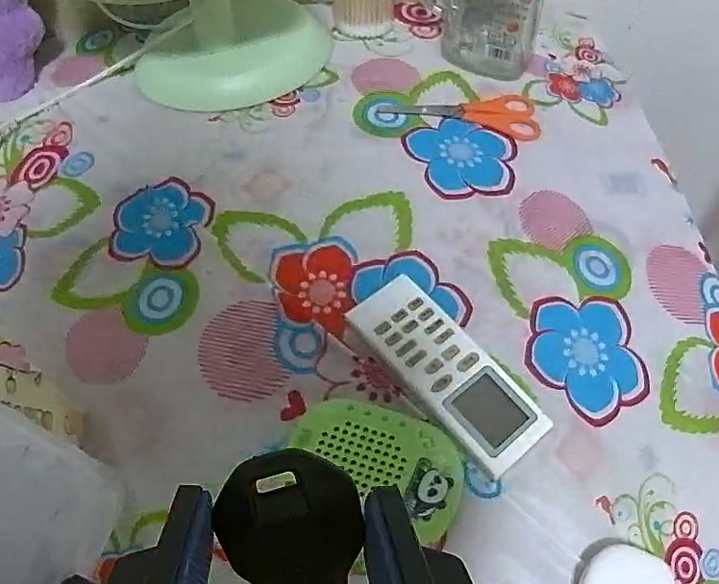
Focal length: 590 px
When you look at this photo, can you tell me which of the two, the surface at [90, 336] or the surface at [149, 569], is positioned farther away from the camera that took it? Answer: the surface at [90, 336]
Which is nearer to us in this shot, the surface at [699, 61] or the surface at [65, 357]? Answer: the surface at [65, 357]
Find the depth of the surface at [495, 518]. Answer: 11.1 in
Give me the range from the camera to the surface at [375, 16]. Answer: 19.5 in
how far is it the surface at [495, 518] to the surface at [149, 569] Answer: 9.2 in
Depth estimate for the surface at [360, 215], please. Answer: 15.3 in
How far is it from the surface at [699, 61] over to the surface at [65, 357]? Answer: 29.4 in
